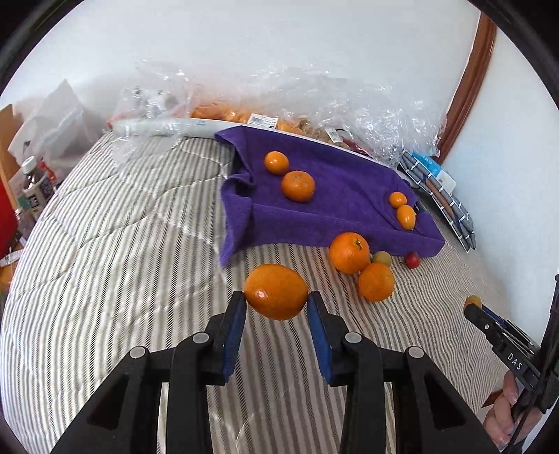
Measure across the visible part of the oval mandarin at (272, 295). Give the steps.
Real span: about 2.9 cm
Opposite edges: (262, 315), (288, 267)
Span in pixels = sqrt((288 - 262)^2 + (315 - 267)^2) = 55 px
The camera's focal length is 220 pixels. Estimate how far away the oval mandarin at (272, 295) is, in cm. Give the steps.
Distance from the camera = focal length * real span / span in pixels = 220 * 2.9 / 55 = 11.6 cm
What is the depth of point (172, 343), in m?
0.128
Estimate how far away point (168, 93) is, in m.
0.241
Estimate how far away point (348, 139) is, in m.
0.415
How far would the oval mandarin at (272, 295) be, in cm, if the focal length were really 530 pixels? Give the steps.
Distance from the camera = focal length * real span / span in pixels = 530 * 2.9 / 55 = 27.9 cm
